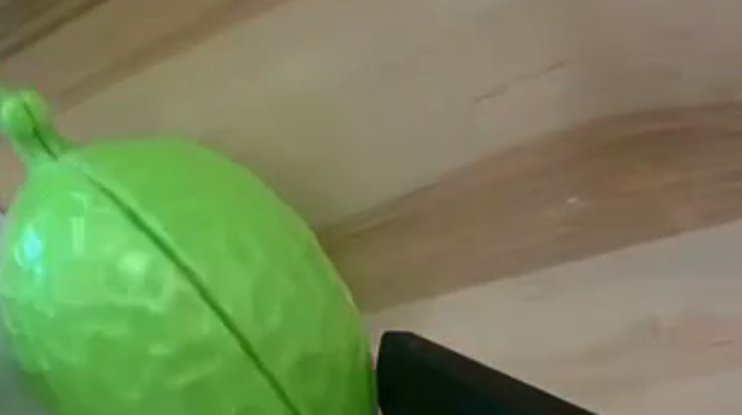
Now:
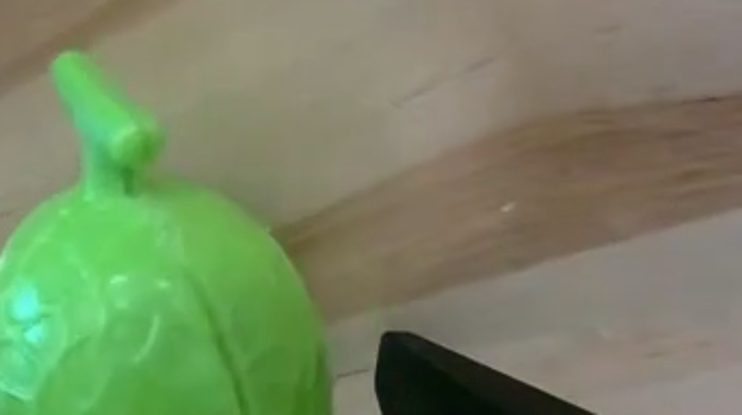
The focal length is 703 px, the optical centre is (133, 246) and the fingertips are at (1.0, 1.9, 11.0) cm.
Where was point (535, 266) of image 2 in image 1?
[593, 257]
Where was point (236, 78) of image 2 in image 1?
[325, 78]
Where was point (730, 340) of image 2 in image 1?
out of view
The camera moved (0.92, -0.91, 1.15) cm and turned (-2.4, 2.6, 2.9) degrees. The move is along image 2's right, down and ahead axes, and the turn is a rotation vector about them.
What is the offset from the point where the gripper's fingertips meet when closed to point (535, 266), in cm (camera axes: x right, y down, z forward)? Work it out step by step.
Match in image 1: (593, 257)
Lens distortion: small
Corrected for the turn = (593, 257) rotated by (2.4, -2.6, -2.9) degrees = (548, 206)
Parallax in y = 206 - 266 = -60 px
Pixels from centre = 206 - 246 = -40 px
Depth = (focal length * move down - pixels from centre * move ahead) / parallax = (703 * (-0.91) - (-40) * 1.15) / (-60) = (-639.73 - (-46)) / (-60) = -593.73 / (-60) = 9.9 cm
Right of the camera = (x - centre x) * depth / focal length = (535 - 133) * 9.9 / 703 = 5.7 cm
Down from the camera = (y - centre y) * depth / focal length = (266 - 246) * 9.9 / 703 = 0.3 cm
Offset = (right, down, depth) - fingertips = (5.7, 0.3, 9.9) - (1.0, 1.9, 11.0) = (4.7, -1.6, -1.1) cm
Between the fingers? no
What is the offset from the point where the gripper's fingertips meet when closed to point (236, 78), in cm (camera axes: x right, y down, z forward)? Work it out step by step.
Match in image 1: (325, 78)
Lens distortion: small
Corrected for the turn = (325, 78) rotated by (2.4, -2.6, -2.9) degrees = (284, 40)
Parallax in x = 284 - 236 = 48 px
Pixels from centre = 284 - 133 = 151 px
Depth = (focal length * move right - pixels from centre * move ahead) / parallax = (703 * 0.92 - 151 * 1.15) / 48 = (646.76 - 173.65) / 48 = 473.11 / 48 = 9.9 cm
Right of the camera = (x - centre x) * depth / focal length = (236 - 133) * 9.9 / 703 = 1.5 cm
Down from the camera = (y - centre y) * depth / focal length = (78 - 246) * 9.9 / 703 = -2.4 cm
Offset = (right, down, depth) - fingertips = (1.5, -2.4, 9.9) - (1.0, 1.9, 11.0) = (0.5, -4.3, -1.1) cm
Between the fingers? no
